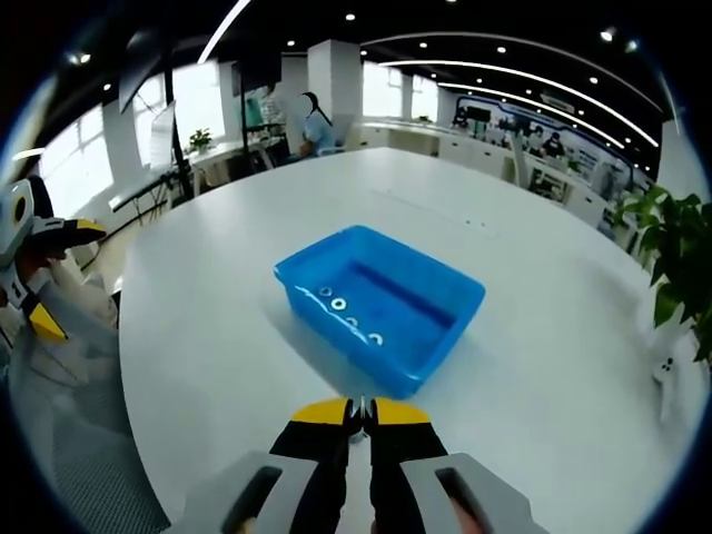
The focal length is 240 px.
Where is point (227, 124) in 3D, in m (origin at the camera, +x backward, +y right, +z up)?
(-3.079, -2.401, 2.898)

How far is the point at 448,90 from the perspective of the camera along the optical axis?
443.0 cm

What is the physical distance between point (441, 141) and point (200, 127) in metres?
3.912

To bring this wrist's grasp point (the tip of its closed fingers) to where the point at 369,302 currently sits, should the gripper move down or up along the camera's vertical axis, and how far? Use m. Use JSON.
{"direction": "up", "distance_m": 0.041}

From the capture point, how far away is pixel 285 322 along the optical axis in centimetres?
23.4

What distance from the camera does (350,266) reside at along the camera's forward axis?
11.37 inches

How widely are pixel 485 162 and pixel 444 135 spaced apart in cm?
59.3

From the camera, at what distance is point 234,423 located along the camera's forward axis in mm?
149

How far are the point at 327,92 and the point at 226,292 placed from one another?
3906mm

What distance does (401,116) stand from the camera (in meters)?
4.722

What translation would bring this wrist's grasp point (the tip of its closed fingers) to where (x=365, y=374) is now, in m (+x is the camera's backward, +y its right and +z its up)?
(-0.067, 0.002, -0.017)

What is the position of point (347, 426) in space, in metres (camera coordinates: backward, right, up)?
(-0.077, -0.004, -0.054)

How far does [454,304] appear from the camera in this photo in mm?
221

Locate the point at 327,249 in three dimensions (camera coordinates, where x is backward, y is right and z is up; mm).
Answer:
(-259, -35, 36)

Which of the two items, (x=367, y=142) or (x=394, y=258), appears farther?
(x=367, y=142)

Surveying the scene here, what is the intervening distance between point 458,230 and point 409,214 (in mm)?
99

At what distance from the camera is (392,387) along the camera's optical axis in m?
0.171

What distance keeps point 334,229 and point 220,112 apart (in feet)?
15.052

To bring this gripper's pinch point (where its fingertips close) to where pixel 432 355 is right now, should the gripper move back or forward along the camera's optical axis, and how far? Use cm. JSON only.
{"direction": "forward", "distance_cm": 2.2}

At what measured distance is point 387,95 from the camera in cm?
417.8

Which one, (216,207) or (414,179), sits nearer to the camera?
(216,207)

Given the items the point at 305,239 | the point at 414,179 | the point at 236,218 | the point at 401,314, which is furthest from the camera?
the point at 414,179

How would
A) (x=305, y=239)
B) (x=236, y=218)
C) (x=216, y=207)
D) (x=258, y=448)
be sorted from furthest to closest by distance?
1. (x=216, y=207)
2. (x=236, y=218)
3. (x=305, y=239)
4. (x=258, y=448)

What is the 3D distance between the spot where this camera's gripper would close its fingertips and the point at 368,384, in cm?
6.5

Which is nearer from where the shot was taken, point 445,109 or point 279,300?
point 279,300

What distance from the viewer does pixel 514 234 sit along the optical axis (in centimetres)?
39.6

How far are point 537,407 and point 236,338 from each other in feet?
1.011
